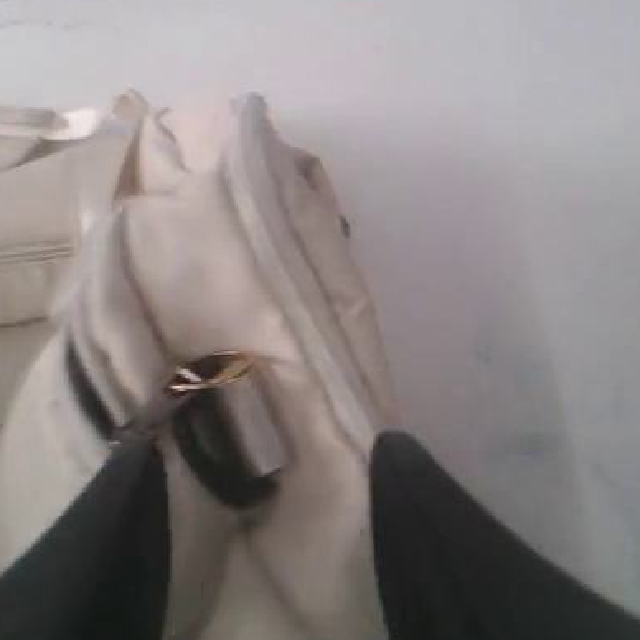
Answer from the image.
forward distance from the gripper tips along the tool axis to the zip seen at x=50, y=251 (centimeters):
28.8
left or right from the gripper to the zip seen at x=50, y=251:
left
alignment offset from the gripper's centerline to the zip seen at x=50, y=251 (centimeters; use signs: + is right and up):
[-9.9, -5.4]
